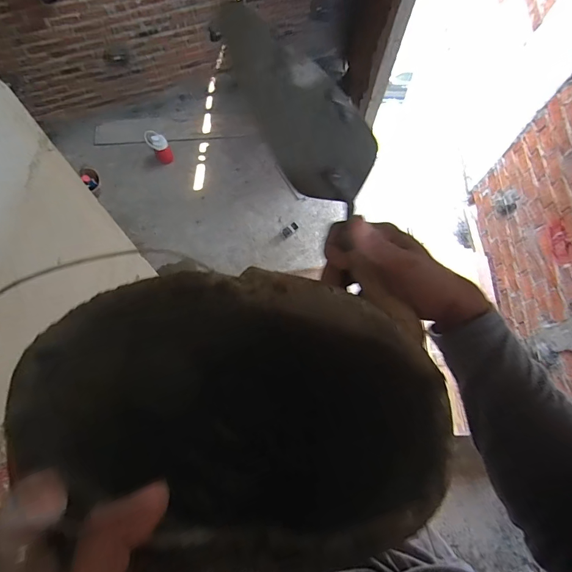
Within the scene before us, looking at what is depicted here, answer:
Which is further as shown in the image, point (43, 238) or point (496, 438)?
point (43, 238)

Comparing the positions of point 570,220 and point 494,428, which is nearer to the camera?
point 494,428

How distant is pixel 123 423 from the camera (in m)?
0.322

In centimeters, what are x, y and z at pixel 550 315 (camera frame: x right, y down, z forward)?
(172.5, 19.2, 240.0)

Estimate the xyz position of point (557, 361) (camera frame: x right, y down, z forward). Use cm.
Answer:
(171.6, 47.6, 233.9)

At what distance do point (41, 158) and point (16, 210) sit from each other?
0.112 meters

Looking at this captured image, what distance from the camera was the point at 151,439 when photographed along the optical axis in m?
0.337

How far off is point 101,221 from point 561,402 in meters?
0.885

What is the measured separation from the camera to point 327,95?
276 millimetres

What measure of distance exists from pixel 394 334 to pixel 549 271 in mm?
2693

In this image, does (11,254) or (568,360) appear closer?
(11,254)

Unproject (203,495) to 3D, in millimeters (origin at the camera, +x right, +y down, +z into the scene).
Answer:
(-75, 190, 342)

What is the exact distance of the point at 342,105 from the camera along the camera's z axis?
0.277m

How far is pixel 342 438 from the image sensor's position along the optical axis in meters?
0.356

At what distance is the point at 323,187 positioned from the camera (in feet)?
1.084

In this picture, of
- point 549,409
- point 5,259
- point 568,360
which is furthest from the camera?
point 568,360

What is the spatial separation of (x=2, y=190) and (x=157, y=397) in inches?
17.25

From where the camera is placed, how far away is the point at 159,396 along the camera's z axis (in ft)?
1.138

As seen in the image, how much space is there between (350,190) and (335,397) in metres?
0.194

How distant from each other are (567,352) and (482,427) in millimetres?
2520

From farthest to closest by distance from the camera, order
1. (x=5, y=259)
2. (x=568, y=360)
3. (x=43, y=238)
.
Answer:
(x=568, y=360), (x=43, y=238), (x=5, y=259)

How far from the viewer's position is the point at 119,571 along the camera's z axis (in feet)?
0.488

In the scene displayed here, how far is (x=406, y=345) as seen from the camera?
298mm
